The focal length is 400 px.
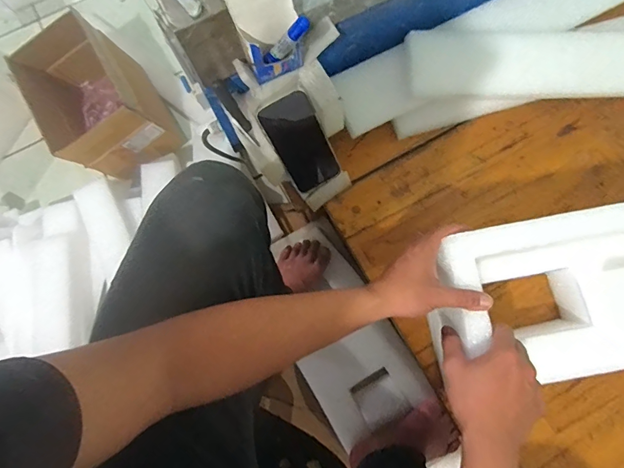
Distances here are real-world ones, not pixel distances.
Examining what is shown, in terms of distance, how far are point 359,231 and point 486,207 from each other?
21.9 centimetres

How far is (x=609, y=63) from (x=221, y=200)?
2.267 ft

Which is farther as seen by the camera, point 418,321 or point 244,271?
point 418,321

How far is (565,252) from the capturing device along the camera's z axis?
1.929ft

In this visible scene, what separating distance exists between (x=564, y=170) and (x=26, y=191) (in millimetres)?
1306

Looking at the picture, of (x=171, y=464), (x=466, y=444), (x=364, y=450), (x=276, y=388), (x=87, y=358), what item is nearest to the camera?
(x=87, y=358)

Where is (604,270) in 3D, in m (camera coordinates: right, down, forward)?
(0.410, 0.049, 0.574)

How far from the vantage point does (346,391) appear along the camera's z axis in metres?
0.847

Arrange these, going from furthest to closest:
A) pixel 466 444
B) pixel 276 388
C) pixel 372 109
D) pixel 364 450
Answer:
pixel 276 388, pixel 364 450, pixel 372 109, pixel 466 444

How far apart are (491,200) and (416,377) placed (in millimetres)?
378

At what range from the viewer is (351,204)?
69.3 centimetres

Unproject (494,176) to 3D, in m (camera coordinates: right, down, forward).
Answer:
(0.314, -0.101, 0.691)

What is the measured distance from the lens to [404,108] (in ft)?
2.157

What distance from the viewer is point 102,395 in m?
0.306

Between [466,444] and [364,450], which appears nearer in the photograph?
[466,444]

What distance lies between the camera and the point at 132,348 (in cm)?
34.9

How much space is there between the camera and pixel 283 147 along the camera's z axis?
2.569 feet

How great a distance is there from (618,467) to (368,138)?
60.6 centimetres

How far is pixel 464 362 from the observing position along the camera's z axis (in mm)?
451

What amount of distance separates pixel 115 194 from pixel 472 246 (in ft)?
2.383

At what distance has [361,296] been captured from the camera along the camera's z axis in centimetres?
45.9

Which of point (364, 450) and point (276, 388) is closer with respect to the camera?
point (364, 450)

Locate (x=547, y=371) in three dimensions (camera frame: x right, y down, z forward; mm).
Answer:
(315, 182, 559)
